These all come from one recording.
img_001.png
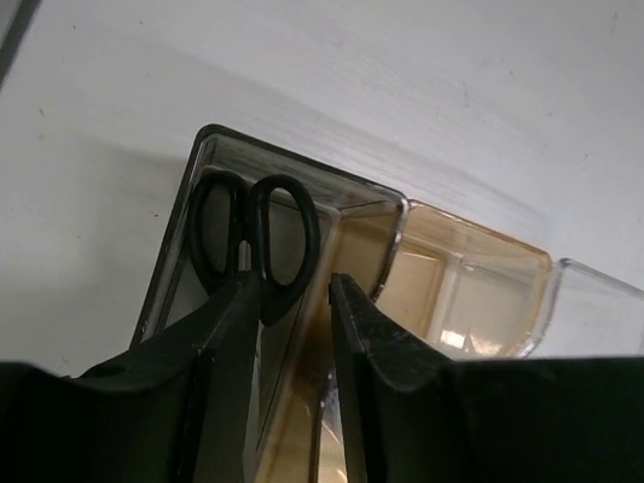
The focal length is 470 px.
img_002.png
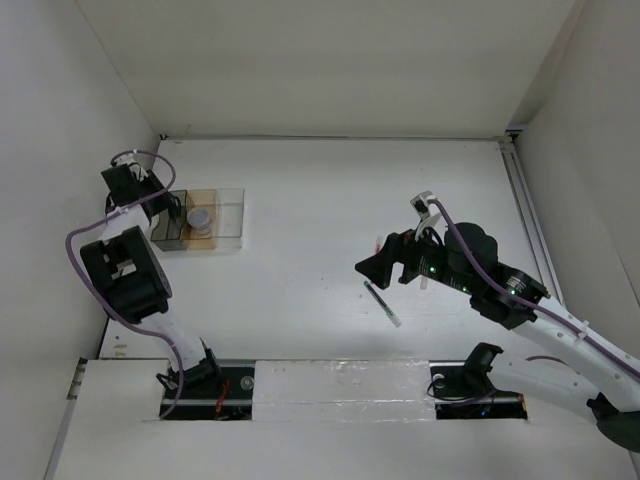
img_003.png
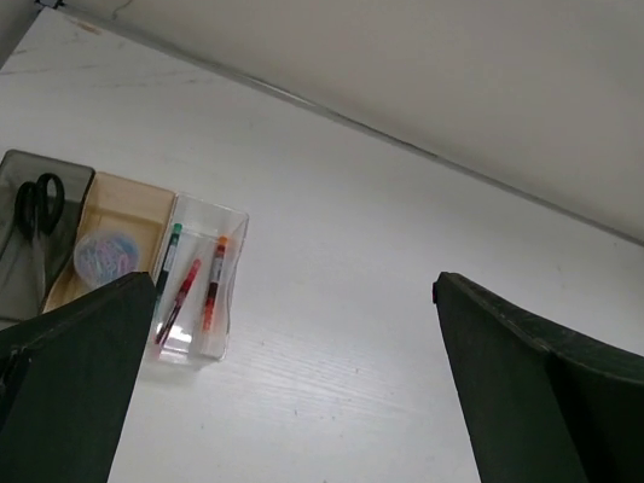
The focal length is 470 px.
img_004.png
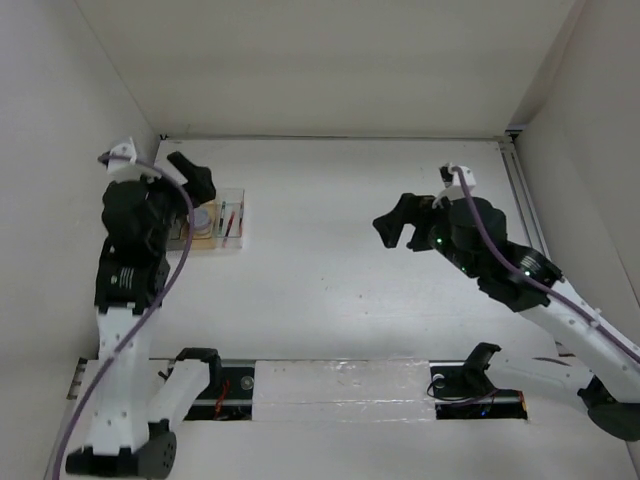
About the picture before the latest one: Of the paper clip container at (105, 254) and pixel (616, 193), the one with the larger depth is pixel (616, 193).
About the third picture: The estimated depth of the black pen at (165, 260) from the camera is 0.51 meters.
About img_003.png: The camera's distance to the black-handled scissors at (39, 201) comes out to 0.45 meters.
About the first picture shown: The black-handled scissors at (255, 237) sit 0.19 meters from the camera.
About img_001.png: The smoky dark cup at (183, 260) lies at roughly 0.21 meters from the camera.
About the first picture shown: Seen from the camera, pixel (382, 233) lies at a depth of 0.18 meters.
